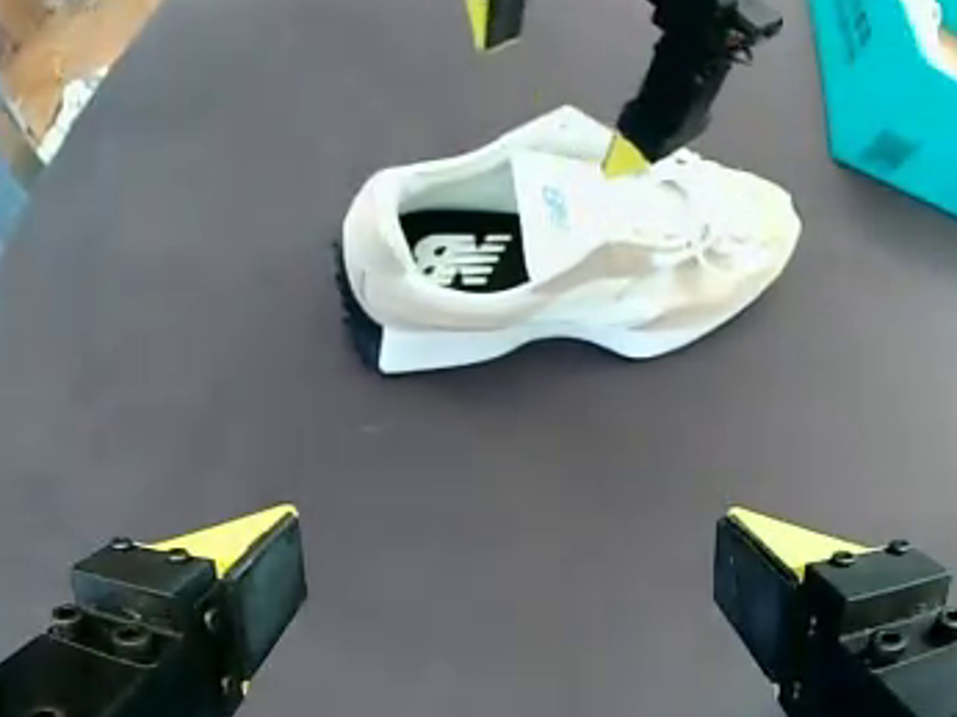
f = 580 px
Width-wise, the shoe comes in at 12.6 cm.
